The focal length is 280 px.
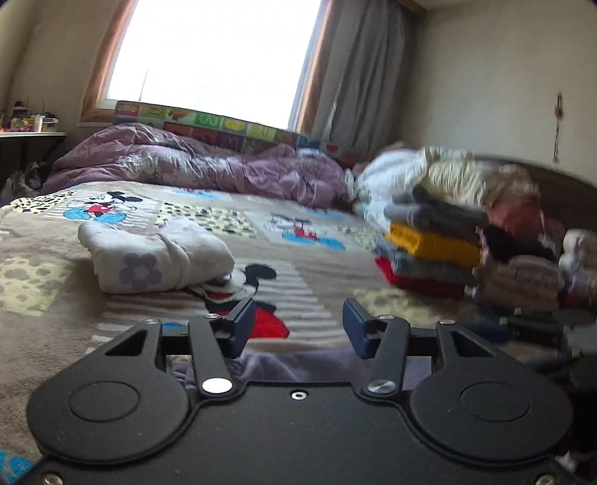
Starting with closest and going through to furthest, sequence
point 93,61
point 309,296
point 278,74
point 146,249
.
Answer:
1. point 146,249
2. point 309,296
3. point 93,61
4. point 278,74

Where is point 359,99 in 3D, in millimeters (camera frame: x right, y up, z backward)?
(431, 1017, -1800)

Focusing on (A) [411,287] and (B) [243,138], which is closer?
(A) [411,287]

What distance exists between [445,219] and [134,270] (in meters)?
0.57

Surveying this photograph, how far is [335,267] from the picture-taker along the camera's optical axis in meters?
0.59

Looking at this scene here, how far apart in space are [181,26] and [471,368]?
2058 millimetres

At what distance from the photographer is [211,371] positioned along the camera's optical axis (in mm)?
66

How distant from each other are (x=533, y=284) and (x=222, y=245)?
0.68 meters

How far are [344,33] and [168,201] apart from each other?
1778mm

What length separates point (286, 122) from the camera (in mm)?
1855

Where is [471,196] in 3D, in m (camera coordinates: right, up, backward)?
(0.594, 0.151, -0.824)

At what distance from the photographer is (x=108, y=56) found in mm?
1113

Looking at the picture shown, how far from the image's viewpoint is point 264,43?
62.75 inches

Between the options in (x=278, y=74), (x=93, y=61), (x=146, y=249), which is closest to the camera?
(x=146, y=249)

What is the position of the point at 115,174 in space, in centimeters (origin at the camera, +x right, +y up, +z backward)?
(-82.8, 29.6, -102.4)

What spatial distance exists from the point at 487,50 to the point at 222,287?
213.3 centimetres

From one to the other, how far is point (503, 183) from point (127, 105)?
1913 mm

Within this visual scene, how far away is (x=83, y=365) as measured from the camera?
0.05 meters

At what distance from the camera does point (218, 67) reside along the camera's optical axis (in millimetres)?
1515

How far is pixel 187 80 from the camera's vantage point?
1.45m

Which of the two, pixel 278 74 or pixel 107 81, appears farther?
pixel 278 74

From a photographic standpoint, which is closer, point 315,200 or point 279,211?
point 279,211

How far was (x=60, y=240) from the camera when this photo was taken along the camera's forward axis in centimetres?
35.7
